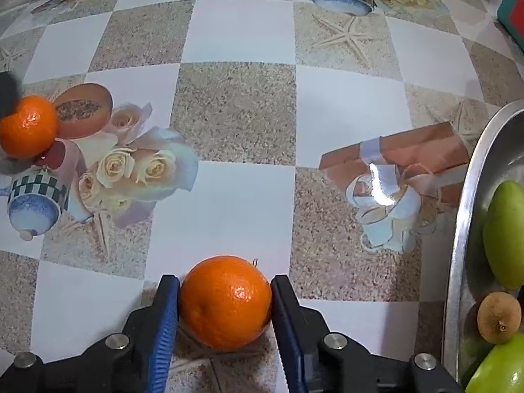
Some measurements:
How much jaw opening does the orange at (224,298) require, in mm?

The orange at (224,298): about 34mm.

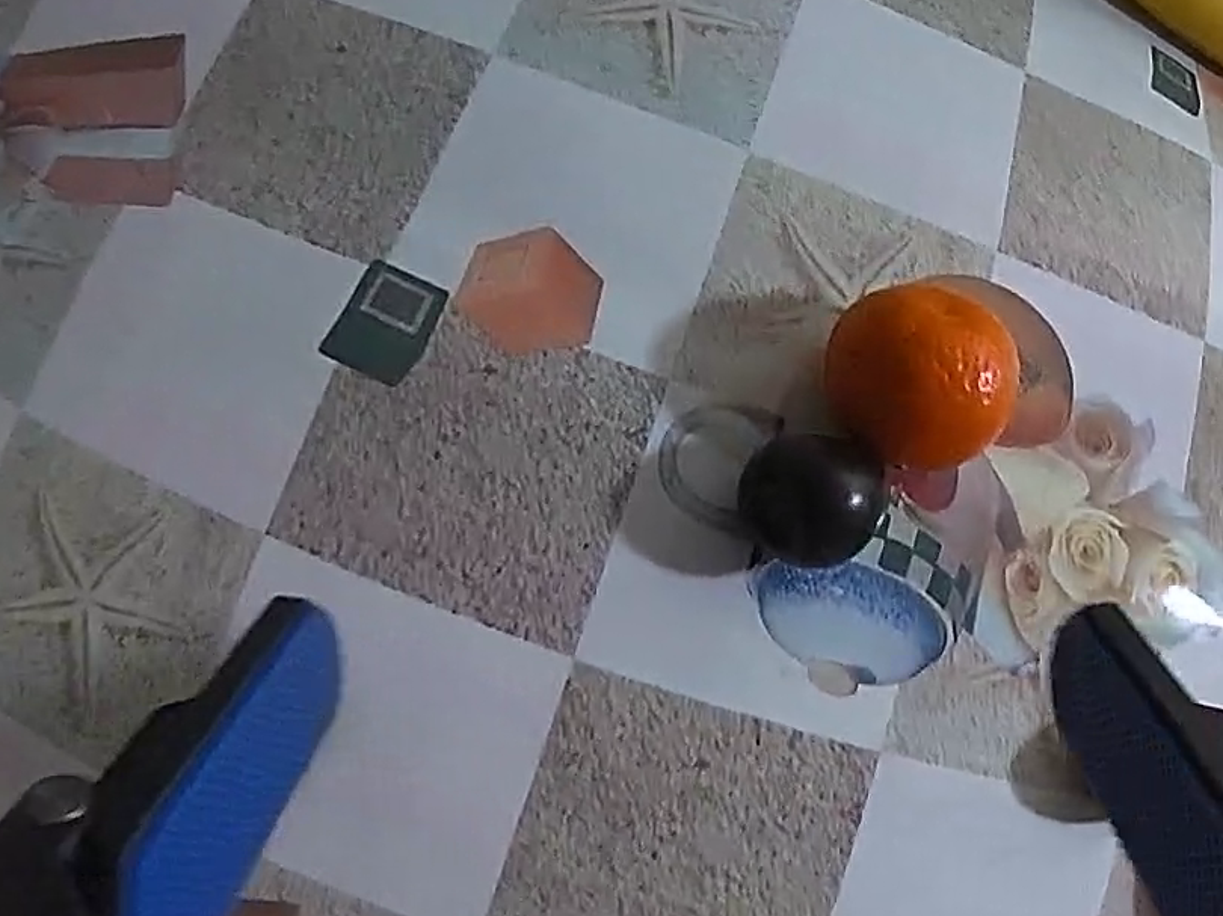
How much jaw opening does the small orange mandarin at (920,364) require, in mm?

The small orange mandarin at (920,364): about 40mm.

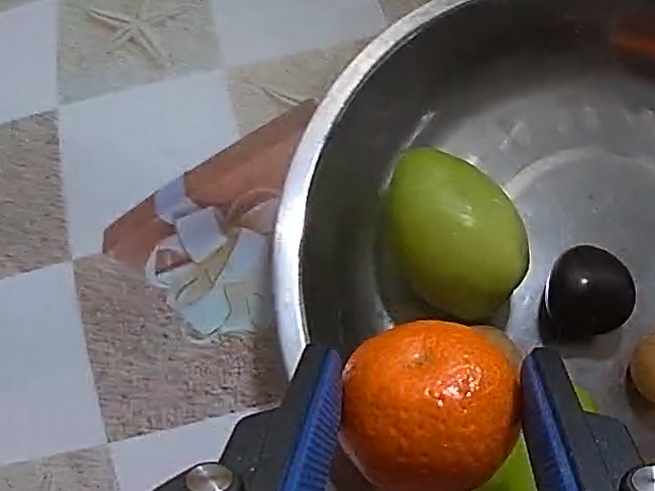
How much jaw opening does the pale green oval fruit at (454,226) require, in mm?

The pale green oval fruit at (454,226): about 47mm.

